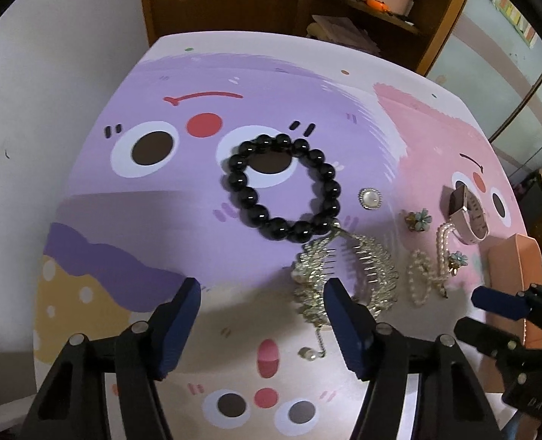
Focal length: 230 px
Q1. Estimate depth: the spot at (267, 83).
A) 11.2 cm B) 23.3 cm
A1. B

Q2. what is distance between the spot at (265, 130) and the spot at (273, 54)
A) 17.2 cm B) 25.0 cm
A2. A

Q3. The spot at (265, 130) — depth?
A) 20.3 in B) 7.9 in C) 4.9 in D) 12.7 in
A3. B

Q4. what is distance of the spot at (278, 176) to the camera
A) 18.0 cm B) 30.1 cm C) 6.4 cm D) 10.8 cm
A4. A

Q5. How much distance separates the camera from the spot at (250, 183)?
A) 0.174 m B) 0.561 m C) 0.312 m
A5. A

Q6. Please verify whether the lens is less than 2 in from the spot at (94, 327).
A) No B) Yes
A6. A

